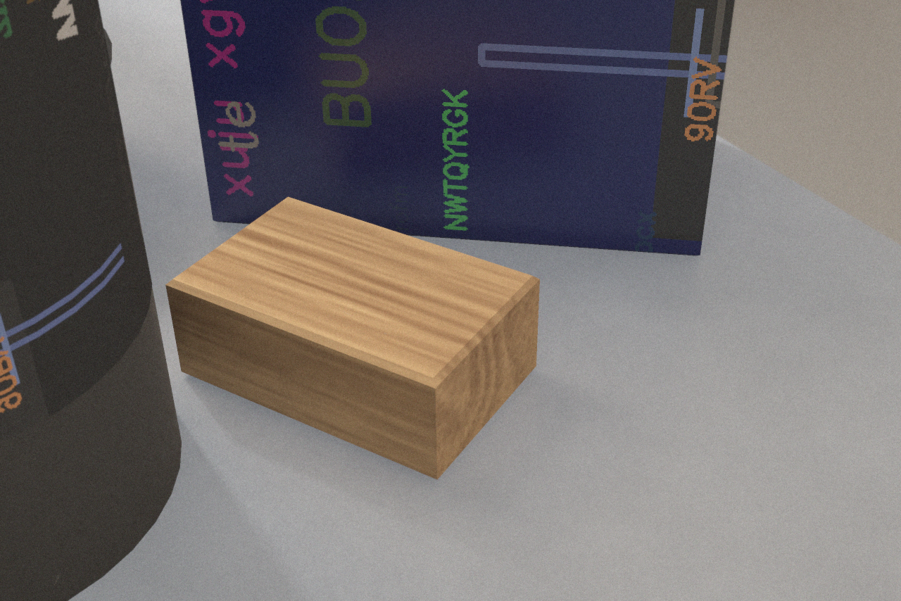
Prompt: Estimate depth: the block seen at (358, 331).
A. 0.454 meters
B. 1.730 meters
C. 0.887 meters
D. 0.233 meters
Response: D

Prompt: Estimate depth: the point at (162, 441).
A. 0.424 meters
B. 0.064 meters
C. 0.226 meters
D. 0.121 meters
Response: C

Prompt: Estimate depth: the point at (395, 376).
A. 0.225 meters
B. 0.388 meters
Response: A

